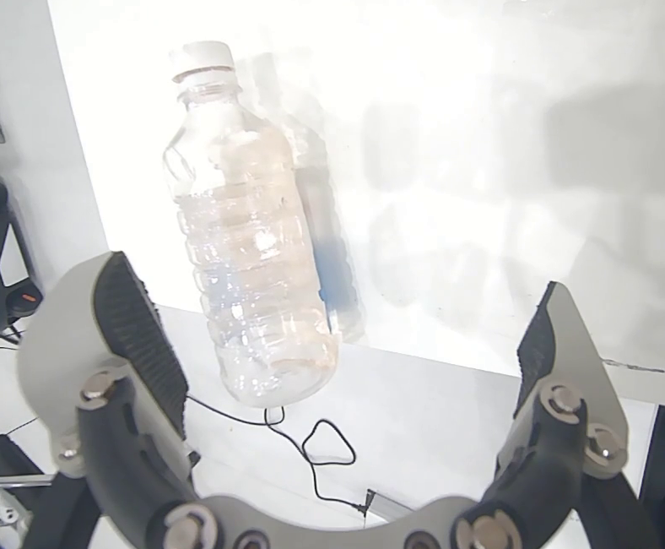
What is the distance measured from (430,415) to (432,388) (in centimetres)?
8.3

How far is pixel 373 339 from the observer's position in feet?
0.794

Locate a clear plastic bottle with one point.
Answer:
[247,265]

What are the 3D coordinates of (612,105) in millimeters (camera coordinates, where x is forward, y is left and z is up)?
(150, -109, 66)

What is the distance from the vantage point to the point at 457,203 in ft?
0.628

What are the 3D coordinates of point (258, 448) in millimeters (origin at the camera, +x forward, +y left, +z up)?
(1387, 253, -597)

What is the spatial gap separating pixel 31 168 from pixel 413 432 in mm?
1560

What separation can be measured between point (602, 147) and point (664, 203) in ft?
0.107

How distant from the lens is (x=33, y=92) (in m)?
1.277

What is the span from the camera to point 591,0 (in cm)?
14.1

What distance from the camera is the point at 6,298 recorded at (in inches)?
62.96

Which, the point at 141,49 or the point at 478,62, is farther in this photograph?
the point at 141,49

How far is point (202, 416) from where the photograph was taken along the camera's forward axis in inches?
57.73

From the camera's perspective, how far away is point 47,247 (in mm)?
1542

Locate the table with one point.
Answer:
(451, 68)

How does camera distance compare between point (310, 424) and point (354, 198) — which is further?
point (310, 424)

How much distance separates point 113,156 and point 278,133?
0.165 metres

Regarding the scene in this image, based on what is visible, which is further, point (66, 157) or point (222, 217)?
point (66, 157)

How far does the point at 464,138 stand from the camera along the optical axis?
180 millimetres
